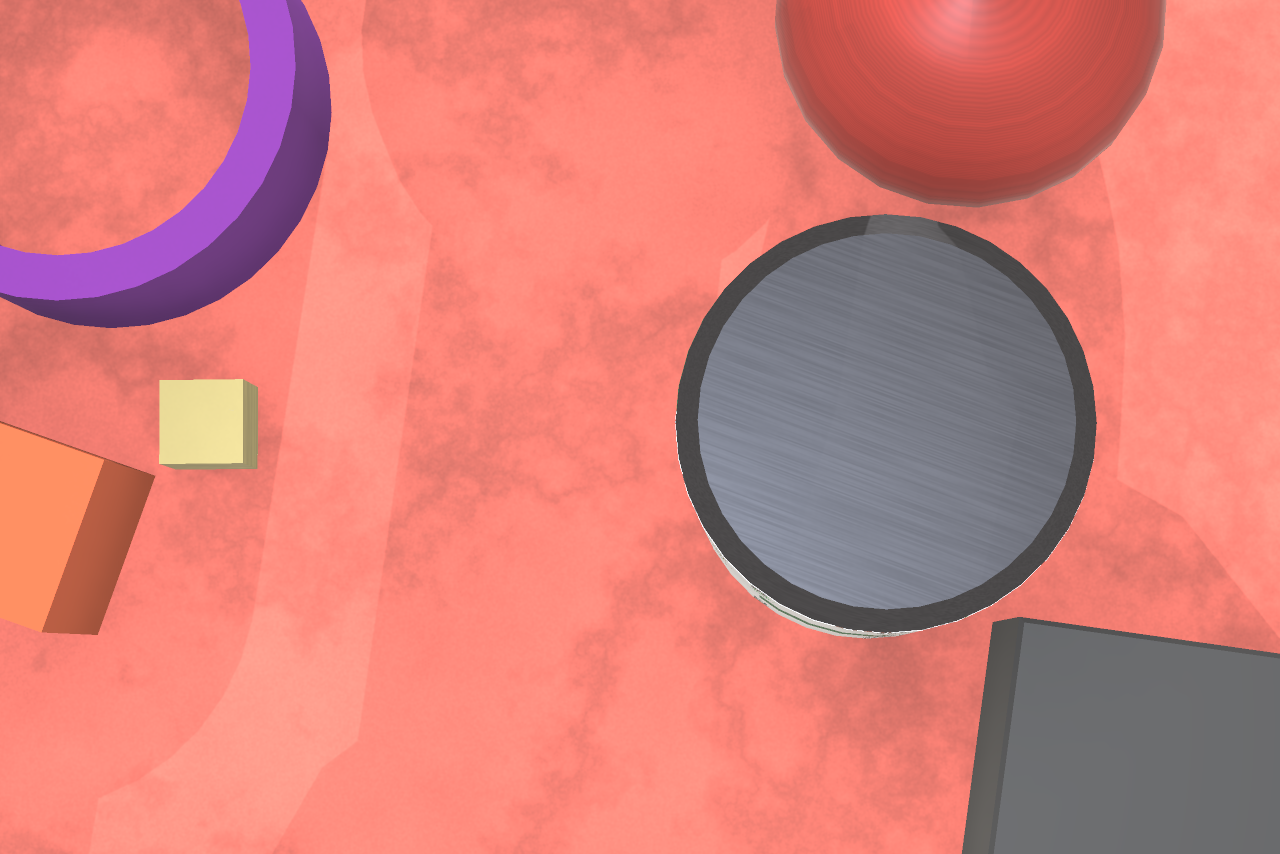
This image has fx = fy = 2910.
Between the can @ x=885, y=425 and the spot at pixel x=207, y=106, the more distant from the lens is the spot at pixel x=207, y=106.
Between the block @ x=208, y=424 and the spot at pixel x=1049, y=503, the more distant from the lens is the block @ x=208, y=424.
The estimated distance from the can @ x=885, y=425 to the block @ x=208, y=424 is 16.6 centimeters.
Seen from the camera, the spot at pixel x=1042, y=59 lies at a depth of 55.4 centimeters.
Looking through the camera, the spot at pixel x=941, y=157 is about 56.6 centimeters away.
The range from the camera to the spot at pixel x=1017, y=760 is 54.3 centimeters.
